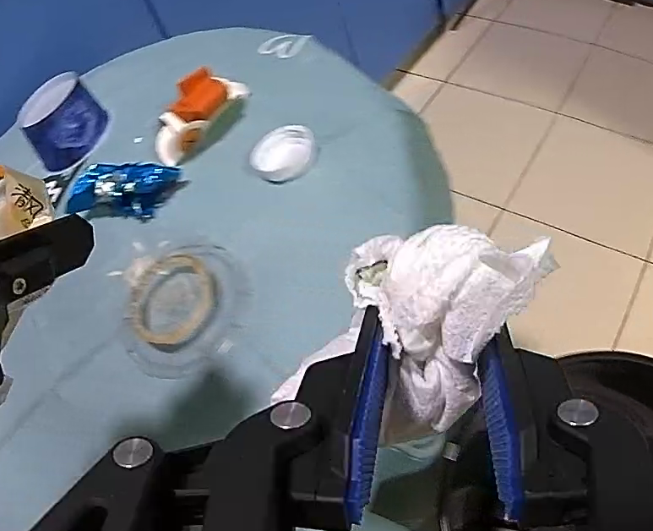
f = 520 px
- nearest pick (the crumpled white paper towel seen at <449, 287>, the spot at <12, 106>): crumpled white paper towel seen at <449, 287>
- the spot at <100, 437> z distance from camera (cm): 26.4
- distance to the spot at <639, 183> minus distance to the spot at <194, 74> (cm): 53.2
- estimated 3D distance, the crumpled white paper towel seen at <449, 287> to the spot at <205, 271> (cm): 21.7
